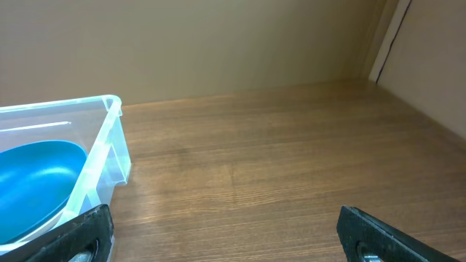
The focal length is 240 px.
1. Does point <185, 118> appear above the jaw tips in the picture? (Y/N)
Y
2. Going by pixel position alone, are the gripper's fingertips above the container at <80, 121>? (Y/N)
N
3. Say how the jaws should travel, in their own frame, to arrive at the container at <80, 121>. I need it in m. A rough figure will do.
left: 0.27 meters, down: 0.09 meters, forward: 0.31 meters
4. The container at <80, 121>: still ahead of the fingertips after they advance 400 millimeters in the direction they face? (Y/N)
N
